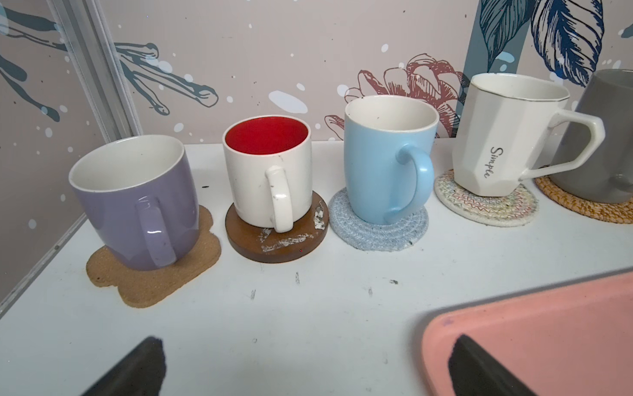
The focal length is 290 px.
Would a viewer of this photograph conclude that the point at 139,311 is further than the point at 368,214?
No

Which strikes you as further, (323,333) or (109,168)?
(109,168)

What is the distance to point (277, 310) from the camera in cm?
23.7

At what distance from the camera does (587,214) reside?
324 millimetres

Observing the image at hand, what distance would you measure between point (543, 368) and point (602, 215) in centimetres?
20.7

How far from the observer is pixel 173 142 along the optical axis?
258 millimetres

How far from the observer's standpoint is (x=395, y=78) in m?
0.461

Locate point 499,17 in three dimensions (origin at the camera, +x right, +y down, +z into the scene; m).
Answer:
(0.265, -0.247, 0.425)

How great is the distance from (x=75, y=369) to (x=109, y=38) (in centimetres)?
40.3

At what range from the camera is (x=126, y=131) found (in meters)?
0.453

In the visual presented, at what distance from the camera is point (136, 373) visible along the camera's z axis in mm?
80

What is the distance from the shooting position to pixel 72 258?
0.275 m

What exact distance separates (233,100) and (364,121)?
0.849 feet

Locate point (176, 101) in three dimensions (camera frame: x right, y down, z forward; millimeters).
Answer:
(-228, -147, 455)

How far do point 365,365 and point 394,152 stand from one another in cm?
14.8

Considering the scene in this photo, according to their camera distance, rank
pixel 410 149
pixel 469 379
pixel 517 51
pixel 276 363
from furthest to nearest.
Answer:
pixel 517 51
pixel 410 149
pixel 276 363
pixel 469 379

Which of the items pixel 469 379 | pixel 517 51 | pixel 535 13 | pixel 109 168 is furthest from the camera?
pixel 517 51

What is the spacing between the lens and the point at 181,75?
0.434 meters

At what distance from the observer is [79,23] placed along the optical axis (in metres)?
0.362

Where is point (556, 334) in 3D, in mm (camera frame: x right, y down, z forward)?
(171, 91, 222)

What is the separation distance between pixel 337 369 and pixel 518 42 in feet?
1.645

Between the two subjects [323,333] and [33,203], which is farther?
[33,203]

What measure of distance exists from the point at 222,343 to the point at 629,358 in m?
0.279
